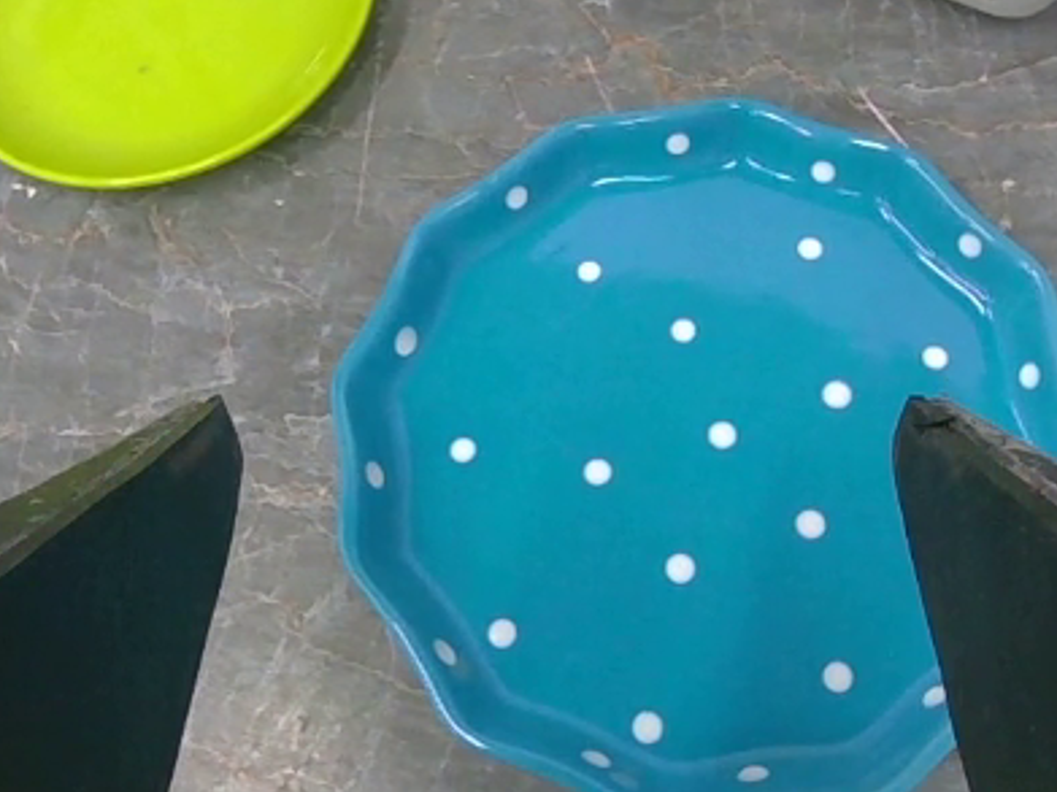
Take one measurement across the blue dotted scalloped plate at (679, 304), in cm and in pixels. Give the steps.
Actual span: about 19.4 cm
Edge pixels: (525, 769), (879, 141)
Span in pixels = sqrt((879 - 525)^2 + (769 - 141)^2) = 721 px
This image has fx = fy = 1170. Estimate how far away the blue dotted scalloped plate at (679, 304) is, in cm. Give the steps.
Depth = focal length * actual span / span in pixels = 1170 * 19.4 / 721 = 31.5 cm
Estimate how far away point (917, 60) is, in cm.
37.5
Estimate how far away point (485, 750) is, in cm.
27.1
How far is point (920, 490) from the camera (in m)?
0.140
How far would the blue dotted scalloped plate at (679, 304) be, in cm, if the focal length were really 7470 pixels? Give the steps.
Depth = focal length * actual span / span in pixels = 7470 * 19.4 / 721 = 201.0 cm
